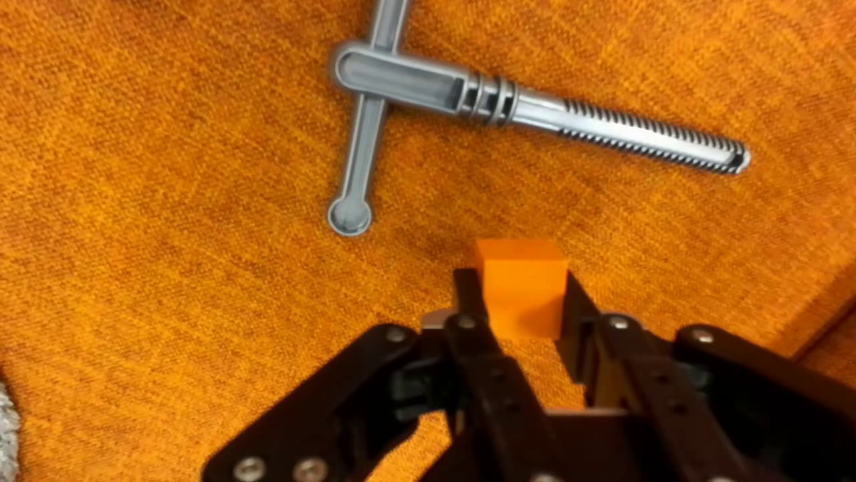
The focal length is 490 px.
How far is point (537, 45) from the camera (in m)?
0.162
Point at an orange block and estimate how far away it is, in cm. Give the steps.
Position in the image: (521, 265)
Endpoints: (520, 337), (521, 240)
Size in pixels = sqrt((521 - 520)^2 + (337 - 240)^2) = 97 px
True size ≈ 3.2 cm
Depth = focal length * true size / size in pixels = 490 * 3.2 / 97 = 16.2 cm
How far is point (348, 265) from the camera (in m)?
0.187
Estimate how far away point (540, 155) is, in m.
0.177
